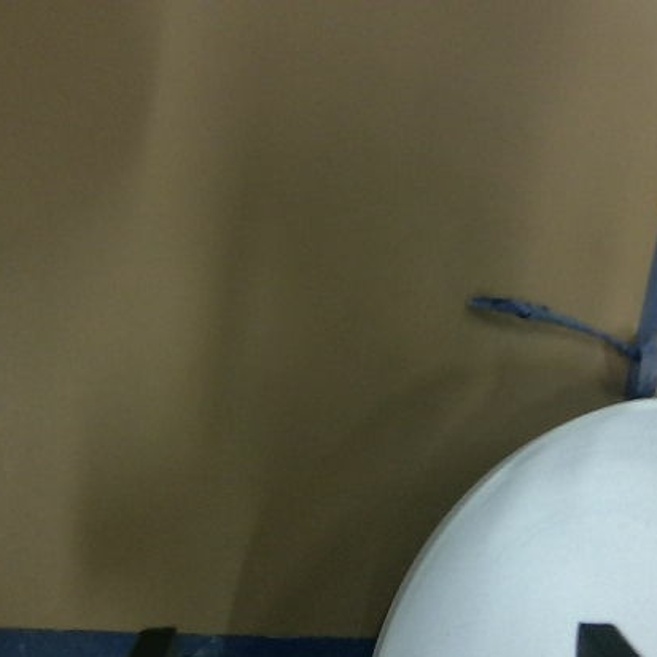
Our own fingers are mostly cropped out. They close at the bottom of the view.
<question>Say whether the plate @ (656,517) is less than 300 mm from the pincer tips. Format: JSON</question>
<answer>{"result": true}</answer>
